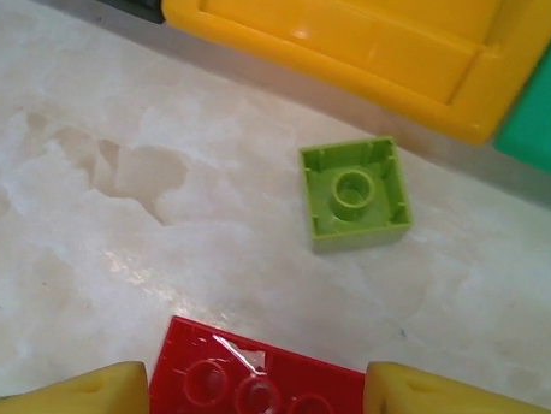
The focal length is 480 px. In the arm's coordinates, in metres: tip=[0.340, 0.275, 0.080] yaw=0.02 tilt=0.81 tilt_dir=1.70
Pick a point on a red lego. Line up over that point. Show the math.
Red lego: at (279, 409)
Going straight down, the gripper lands at: (274, 384)
Offset right in the picture ~ 0.001 m
Offset up in the picture ~ -0.007 m
Picture right, in the arm's axes = (cos(yaw), sin(yaw)) = (cos(0.02), sin(0.02)) = (1.000, 0.020)
Picture up, in the arm's axes = (-sin(yaw), cos(yaw)) = (-0.020, 1.000)
Move = offset right * picture right + offset up * picture up = 0.001 * (1.000, 0.020) + (-0.007) * (-0.020, 1.000) = (0.001, -0.007) m
Goal = tip + move = (0.340, 0.275) + (0.001, -0.007) = (0.341, 0.268) m
Length of the move = sqrt(0.001**2 + (-0.007)**2) = 0.007 m
Already lined up (within 0.02 m)? 0.007 < 0.02, so yes
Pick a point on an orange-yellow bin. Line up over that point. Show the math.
Orange-yellow bin: at (335, 3)
Going straight down, the gripper lands at: (274, 384)
Offset right in the picture ~ 0.022 m
Offset up in the picture ~ 0.112 m
Picture right, in the arm's axes = (cos(yaw), sin(yaw)) = (cos(0.02), sin(0.02)) = (1.000, 0.020)
Picture up, in the arm's axes = (-sin(yaw), cos(yaw)) = (-0.020, 1.000)
Move = offset right * picture right + offset up * picture up = 0.022 * (1.000, 0.020) + 0.112 * (-0.020, 1.000) = (0.020, 0.112) m
Goal = tip + move = (0.340, 0.275) + (0.020, 0.112) = (0.360, 0.387) m
Length of the move = sqrt(0.020**2 + 0.112**2) = 0.114 m
Already lined up (within 0.02 m)? 0.114 >= 0.02, so no
